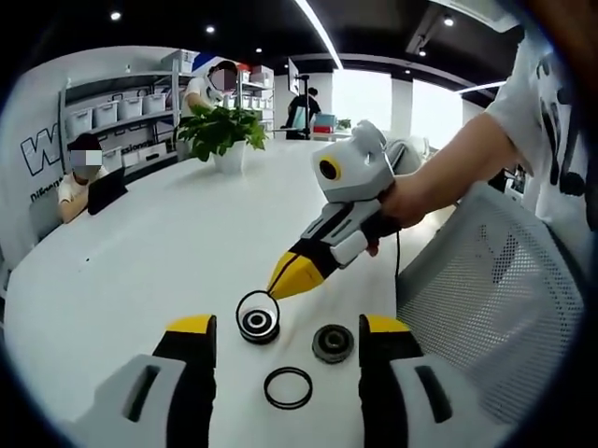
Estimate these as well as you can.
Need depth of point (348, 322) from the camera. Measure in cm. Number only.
20.8
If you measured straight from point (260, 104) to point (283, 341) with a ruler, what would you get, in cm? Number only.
447.5
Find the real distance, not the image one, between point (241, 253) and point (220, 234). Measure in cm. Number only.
7.9
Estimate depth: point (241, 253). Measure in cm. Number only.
32.0
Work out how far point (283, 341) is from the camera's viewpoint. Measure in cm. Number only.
18.9
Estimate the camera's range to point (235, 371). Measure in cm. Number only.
15.2
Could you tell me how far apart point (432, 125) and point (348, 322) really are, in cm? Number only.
584.6
